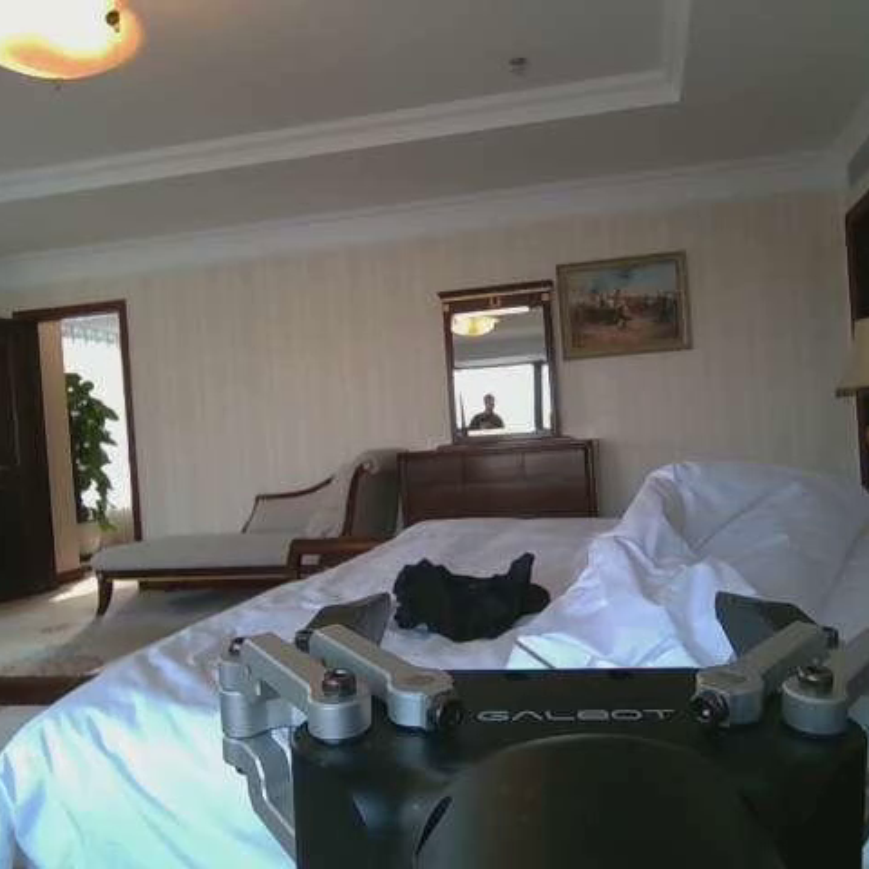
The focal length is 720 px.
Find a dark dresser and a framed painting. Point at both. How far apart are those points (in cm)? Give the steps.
Dark dresser: at (525, 478), depth ~ 402.8 cm
Framed painting: at (623, 306), depth ~ 435.7 cm
Offset across the image ~ 119.6 cm
Depth offset = 435.7 - 402.8 = 32.9 cm
Distance = sqrt(offset across the image**2 + depth offset**2) = sqrt(119.6**2 + 32.9**2) = 124.0 cm
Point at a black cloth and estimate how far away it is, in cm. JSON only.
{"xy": [462, 607], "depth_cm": 118.1}
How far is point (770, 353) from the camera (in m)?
4.230
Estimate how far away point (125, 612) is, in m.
4.266
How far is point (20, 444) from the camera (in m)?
4.958
